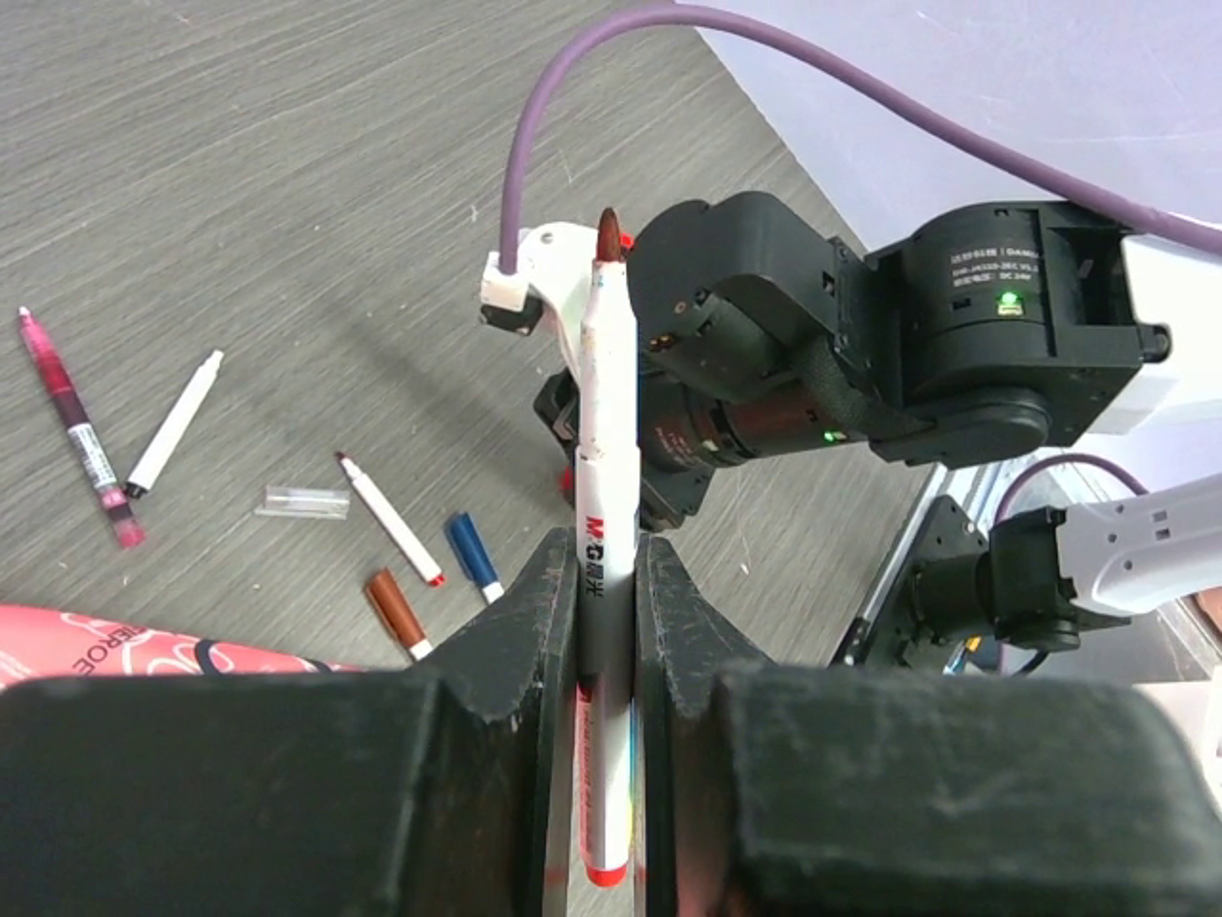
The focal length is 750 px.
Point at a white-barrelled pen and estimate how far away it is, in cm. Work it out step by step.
Location: (172, 430)
Endpoints: (130, 497), (221, 351)
Span in pixels = sqrt((221 - 130)^2 + (497 - 351)^2) = 172 px
True span ≈ 8.4 cm
Depth = focal length * true span / span in pixels = 750 * 8.4 / 172 = 36.6 cm
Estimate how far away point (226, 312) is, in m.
0.39
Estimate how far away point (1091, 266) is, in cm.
25.0
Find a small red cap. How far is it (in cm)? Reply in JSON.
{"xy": [604, 877], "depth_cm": 15.0}
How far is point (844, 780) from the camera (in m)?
0.03
